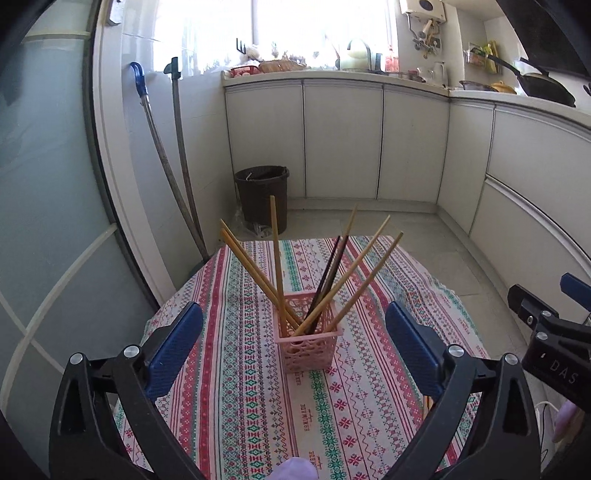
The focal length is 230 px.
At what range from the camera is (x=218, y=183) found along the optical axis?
3.258 feet

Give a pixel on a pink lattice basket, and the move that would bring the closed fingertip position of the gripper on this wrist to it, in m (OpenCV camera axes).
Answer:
[309,349], offset (0.017, 0.095, 0.121)

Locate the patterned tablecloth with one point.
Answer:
[240,388]

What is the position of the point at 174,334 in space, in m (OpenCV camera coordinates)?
(-0.049, 0.038, 0.078)

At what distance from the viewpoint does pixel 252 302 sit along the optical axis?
1.314 ft

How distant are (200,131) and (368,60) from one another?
3.776 feet

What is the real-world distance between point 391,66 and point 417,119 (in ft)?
2.203

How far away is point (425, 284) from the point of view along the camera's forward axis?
15.98 inches

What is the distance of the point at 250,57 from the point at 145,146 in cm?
124.8

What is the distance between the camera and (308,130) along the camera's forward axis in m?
1.023

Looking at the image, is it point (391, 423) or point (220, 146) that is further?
point (220, 146)

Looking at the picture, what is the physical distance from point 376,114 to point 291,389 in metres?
1.140

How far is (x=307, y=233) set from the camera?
3.550ft

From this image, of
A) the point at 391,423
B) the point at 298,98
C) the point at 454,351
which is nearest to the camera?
the point at 454,351

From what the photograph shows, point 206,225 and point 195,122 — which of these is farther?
point 206,225

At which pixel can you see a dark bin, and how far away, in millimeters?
[263,196], 942 millimeters

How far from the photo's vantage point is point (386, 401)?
230 millimetres

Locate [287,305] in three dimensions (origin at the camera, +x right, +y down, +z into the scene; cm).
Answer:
(-1.0, 8.1, 28.1)

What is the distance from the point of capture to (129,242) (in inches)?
13.09

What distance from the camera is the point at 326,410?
23.2 cm
